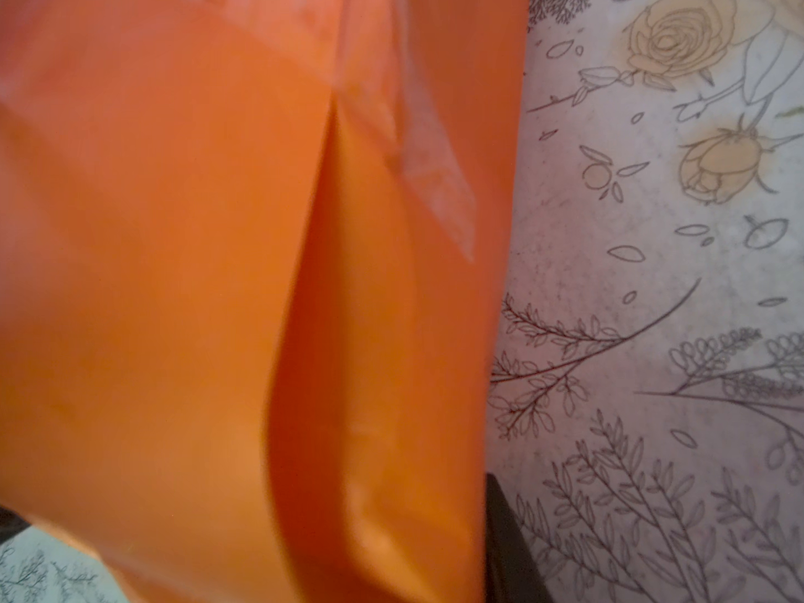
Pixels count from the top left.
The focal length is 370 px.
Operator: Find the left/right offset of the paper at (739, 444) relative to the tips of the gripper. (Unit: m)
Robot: right: 0.066 metres
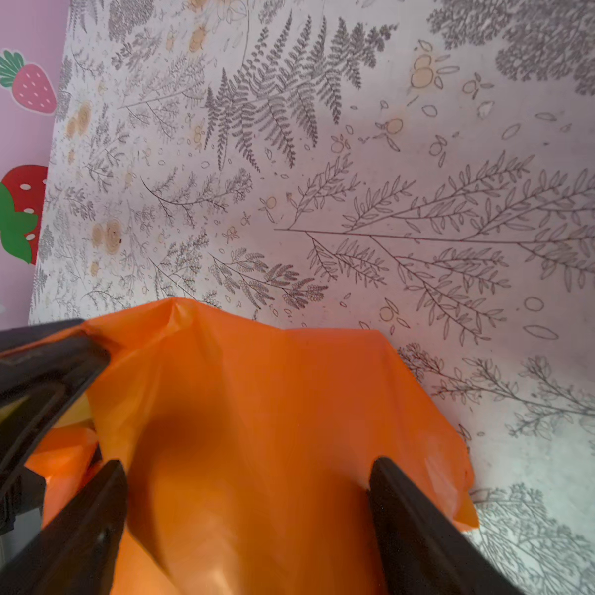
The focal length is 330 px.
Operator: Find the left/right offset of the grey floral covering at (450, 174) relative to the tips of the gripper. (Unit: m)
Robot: right: 0.101 metres
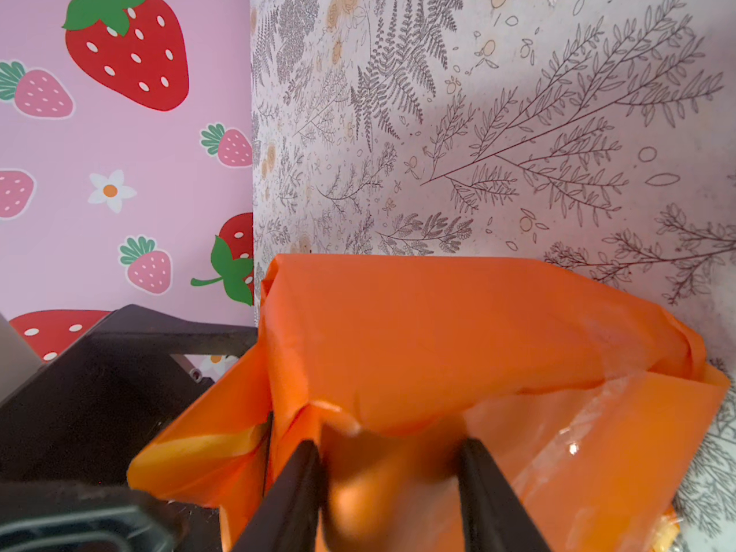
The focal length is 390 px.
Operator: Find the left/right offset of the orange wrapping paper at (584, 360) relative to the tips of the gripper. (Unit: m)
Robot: right: 0.054 metres
